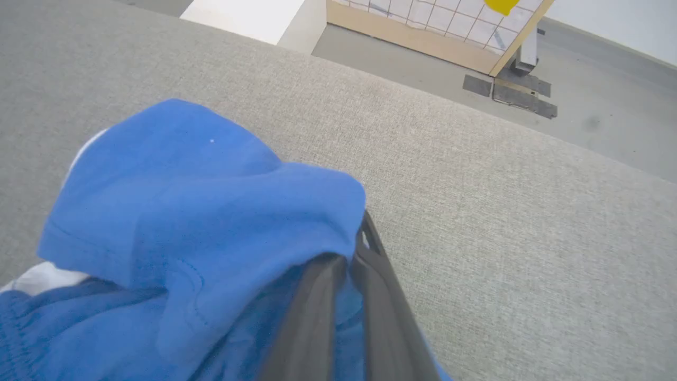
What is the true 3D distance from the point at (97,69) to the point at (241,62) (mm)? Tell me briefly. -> About 116 mm apart.
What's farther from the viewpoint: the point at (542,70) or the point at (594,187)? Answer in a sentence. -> That would be the point at (542,70).
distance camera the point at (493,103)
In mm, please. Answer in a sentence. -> The camera is 659 mm from the point at (493,103).
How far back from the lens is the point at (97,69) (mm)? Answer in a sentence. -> The camera is 201 mm from the point at (97,69).
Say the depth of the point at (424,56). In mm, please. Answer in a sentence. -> It's about 697 mm away.
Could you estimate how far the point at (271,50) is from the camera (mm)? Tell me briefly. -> Estimated at 221 mm.
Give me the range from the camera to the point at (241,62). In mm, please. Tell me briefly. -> Somewhere near 212 mm.
